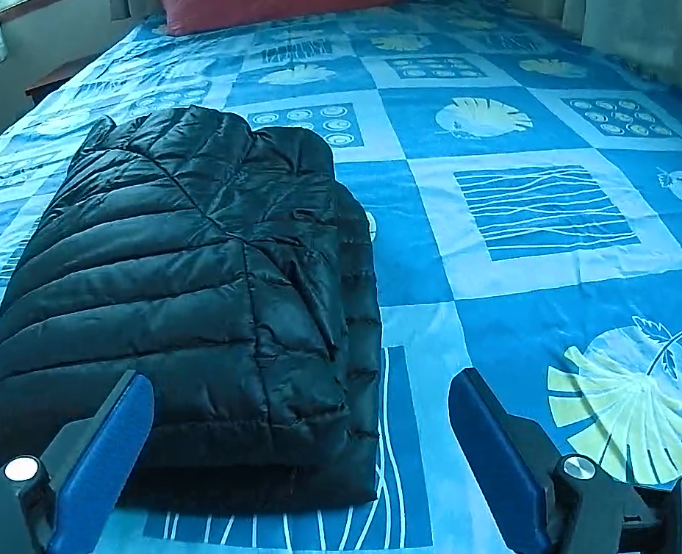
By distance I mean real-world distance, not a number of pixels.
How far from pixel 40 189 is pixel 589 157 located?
0.721m

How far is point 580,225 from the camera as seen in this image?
390 millimetres

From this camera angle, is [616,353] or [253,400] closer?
[253,400]

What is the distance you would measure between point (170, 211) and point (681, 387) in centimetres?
37.8

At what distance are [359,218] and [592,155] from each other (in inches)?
13.29

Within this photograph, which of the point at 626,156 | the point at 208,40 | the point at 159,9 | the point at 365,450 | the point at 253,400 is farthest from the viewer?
the point at 159,9

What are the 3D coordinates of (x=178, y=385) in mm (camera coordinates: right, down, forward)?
(-69, 47, 183)

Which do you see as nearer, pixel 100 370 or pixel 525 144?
pixel 100 370

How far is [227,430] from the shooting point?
0.182 meters

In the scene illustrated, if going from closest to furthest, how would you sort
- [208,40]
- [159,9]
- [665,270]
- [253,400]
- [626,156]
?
[253,400], [665,270], [626,156], [208,40], [159,9]

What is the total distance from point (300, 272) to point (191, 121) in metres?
0.211

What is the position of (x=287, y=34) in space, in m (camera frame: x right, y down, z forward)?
(-0.127, -0.619, 1.037)

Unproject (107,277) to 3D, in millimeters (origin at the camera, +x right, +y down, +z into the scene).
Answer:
(-129, 1, 228)

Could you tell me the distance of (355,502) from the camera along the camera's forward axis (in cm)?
22.4

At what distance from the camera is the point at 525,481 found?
76 millimetres

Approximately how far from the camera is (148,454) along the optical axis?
181 mm

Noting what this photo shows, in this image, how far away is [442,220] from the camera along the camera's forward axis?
418 millimetres

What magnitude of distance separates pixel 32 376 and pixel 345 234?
0.220 m

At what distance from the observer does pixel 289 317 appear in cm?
22.0

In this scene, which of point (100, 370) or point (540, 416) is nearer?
point (100, 370)

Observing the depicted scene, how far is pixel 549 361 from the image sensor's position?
29.0 centimetres

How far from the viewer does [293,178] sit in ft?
1.057

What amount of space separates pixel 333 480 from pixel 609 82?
806mm
